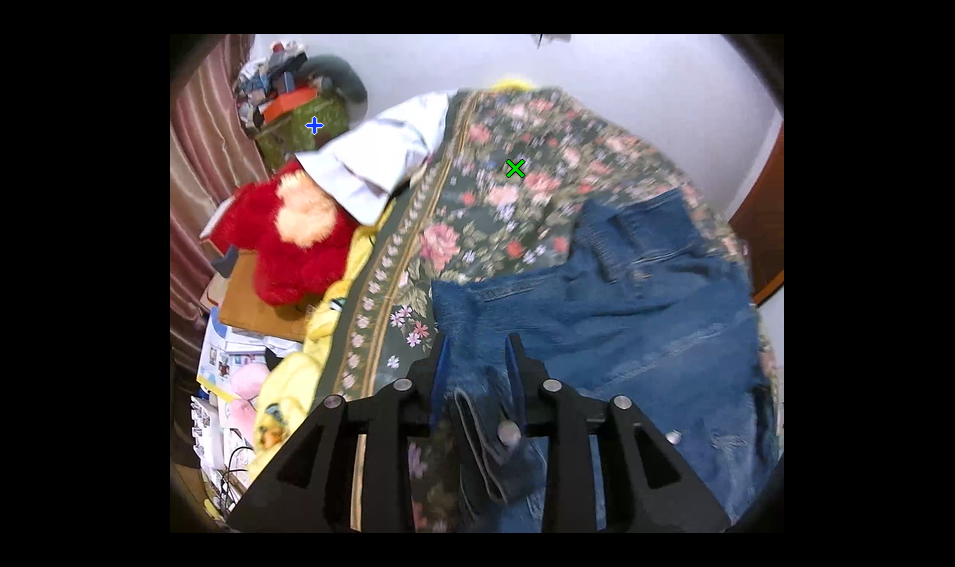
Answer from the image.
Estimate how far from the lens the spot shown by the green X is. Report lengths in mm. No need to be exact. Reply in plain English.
It's roughly 368mm from the lens.
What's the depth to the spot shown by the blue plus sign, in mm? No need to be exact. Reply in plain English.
Somewhere near 793mm.
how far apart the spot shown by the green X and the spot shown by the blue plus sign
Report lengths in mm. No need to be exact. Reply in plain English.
~1176mm
